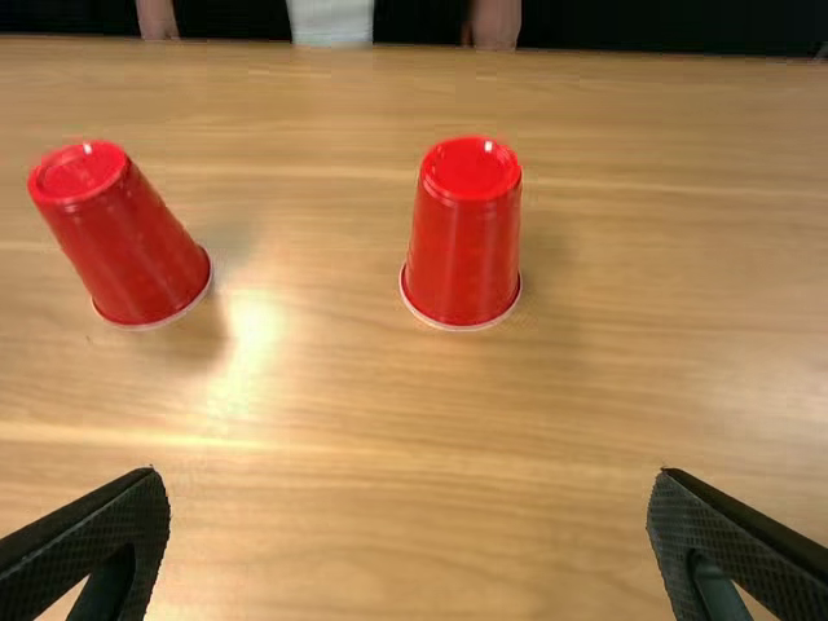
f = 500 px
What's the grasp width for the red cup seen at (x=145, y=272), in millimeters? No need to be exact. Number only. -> 75
